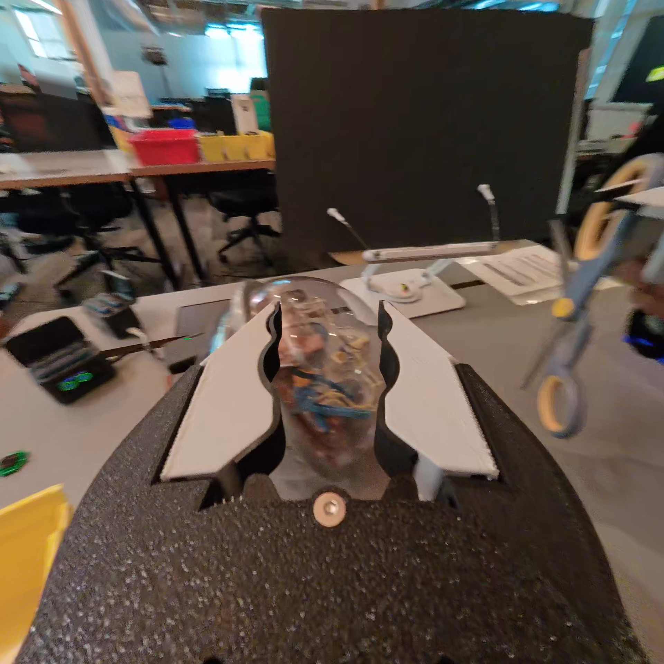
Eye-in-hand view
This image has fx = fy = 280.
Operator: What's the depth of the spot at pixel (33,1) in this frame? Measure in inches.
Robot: 159.9
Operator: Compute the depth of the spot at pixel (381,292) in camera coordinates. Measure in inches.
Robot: 22.9
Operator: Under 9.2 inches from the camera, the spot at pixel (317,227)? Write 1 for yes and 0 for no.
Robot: 0
